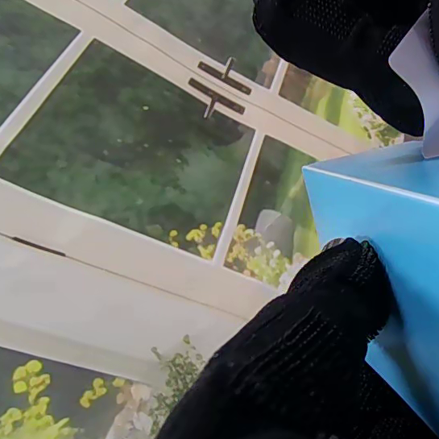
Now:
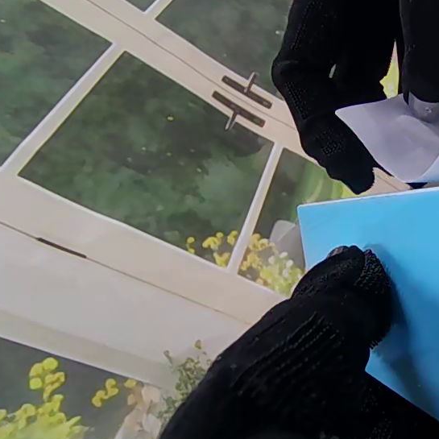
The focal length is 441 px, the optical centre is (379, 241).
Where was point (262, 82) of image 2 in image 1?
[239, 67]
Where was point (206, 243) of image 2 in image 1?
[190, 236]
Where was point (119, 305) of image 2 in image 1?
[103, 303]
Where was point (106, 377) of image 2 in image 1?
[94, 377]
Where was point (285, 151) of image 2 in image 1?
[267, 139]
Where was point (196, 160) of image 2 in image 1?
[175, 150]
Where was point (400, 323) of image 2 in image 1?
[395, 314]
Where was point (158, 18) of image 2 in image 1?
[127, 3]
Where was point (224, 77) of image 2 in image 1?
[200, 63]
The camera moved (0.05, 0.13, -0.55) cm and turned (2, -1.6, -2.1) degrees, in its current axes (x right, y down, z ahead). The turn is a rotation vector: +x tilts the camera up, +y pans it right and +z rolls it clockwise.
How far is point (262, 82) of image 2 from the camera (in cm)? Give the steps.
Match in image 1: (239, 67)
Lens distortion: small
Without the rotation = (239, 67) rotated by (-2, 1.6, 2.1) degrees = (260, 81)
Parallax in x = 260 − 262 = -2 px, too small to triangulate
Depth ≈ 60.0 cm
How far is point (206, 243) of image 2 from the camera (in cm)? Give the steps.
Match in image 1: (190, 236)
Lens distortion: small
Without the rotation = (190, 236) rotated by (-2, 1.6, 2.1) degrees = (204, 245)
Parallax in x = 204 − 206 = -2 px, too small to triangulate
Depth ≈ 46.6 cm
